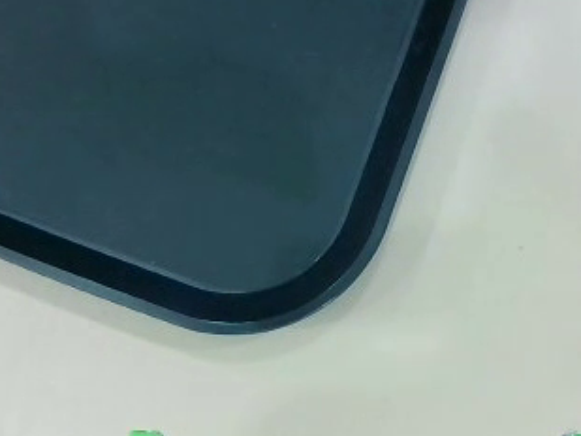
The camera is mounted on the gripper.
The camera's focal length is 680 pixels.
Report the depth value at the spot at pixel (277, 149). Report lengths in meters. Reply in plain English. -> As far as I can tell, the spot at pixel (277, 149) is 0.259 m from the camera.
Report the depth value at the spot at pixel (350, 8). Report lengths in meters. Reply in plain English. -> As far as I can tell, the spot at pixel (350, 8) is 0.261 m from the camera.
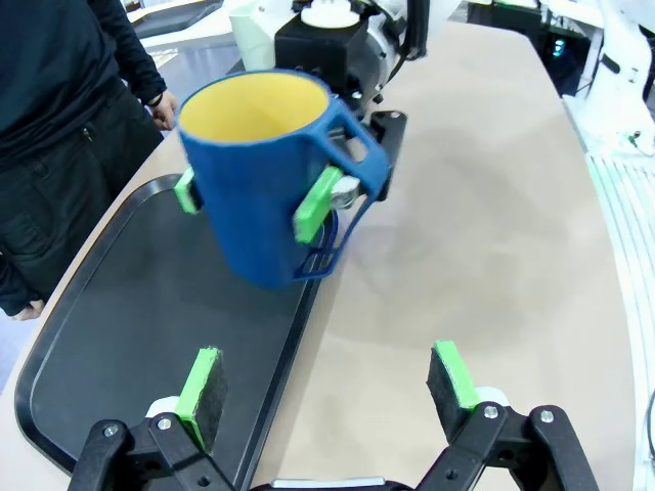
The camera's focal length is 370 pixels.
Report the depth value at the spot at pixel (518, 400). Report lengths in meters. Reply in plain English. -> As far as I can tell, the spot at pixel (518, 400) is 0.245 m from the camera.
Report the depth value at the spot at pixel (601, 28). Report lengths in meters. Reply in plain English. -> As far as I can tell, the spot at pixel (601, 28) is 1.215 m from the camera.
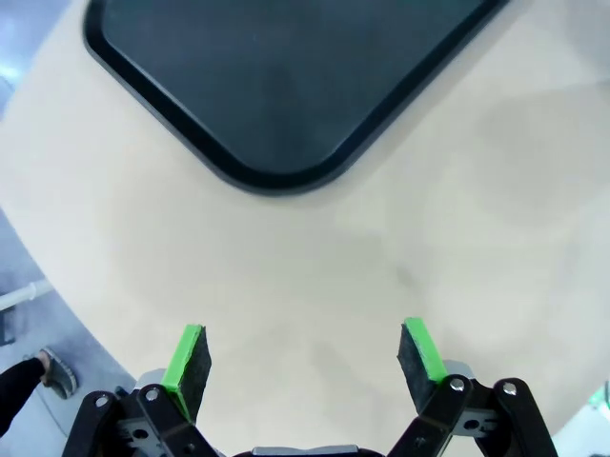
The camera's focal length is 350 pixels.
Report the depth value at the spot at pixel (511, 51). Report lengths in meters. Reply in plain English. -> As far as I can tell, the spot at pixel (511, 51) is 0.186 m from the camera.
Report the depth value at the spot at pixel (50, 96). Report lengths in meters. Reply in plain English. -> As far as I can tell, the spot at pixel (50, 96) is 0.229 m from the camera.
